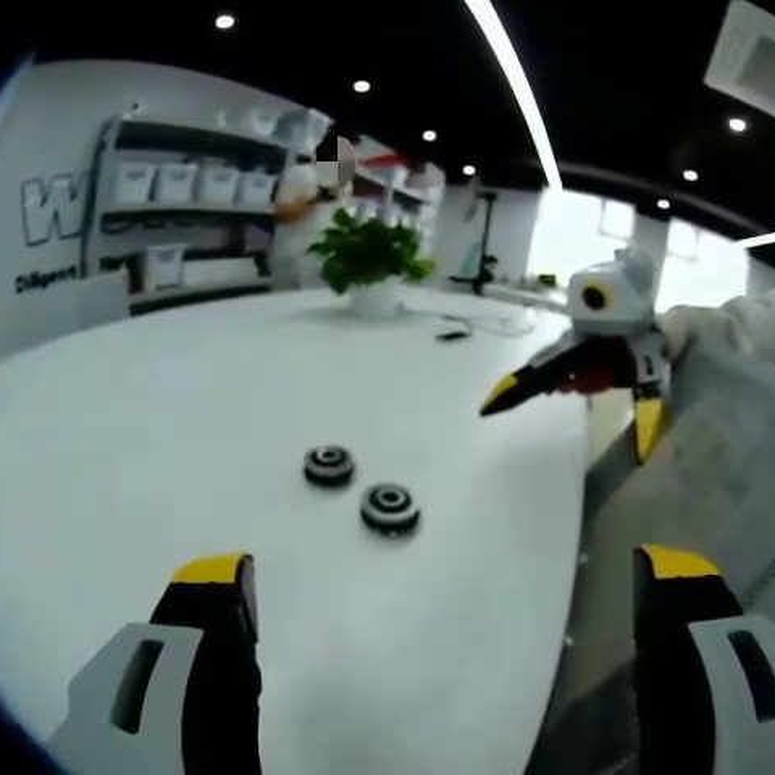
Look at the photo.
How wide must the gripper open to fit around the small metal wheel located at column 391, row 512 (centimetres)? Just the number.
4.1
Now find how far the plant located at column 362, row 251 is from the small metal wheel located at column 391, row 512. (Unit: centimetres) Just the number.
77.9
Could you check which is nearer to the camera, the plant located at column 362, row 251 or the small metal wheel located at column 391, row 512?
small metal wheel
